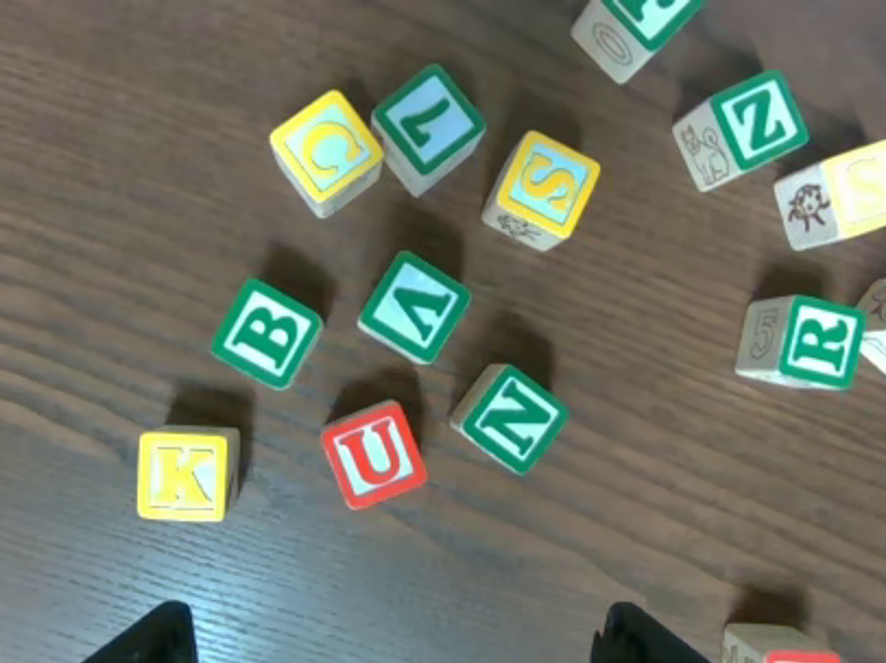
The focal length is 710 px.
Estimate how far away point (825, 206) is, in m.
0.260
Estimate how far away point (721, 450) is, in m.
0.289
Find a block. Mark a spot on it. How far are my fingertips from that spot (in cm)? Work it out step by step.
Where the fingertips would meet: at (384, 644), depth ≈ 9.5 cm
Block: at (326, 145), depth ≈ 24.5 cm
Ahead = object depth − fingertip depth = 24.5 − 9.5 = 15.0 cm
Right of the fingertips ≈ -2.2 cm
Down from the fingertips ≈ -12.0 cm
Total distance = √(ahead² + right² + down²) = √(15.0² + (-2.2)² + (-12.0)²) = 19.3 cm
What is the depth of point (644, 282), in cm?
28.4
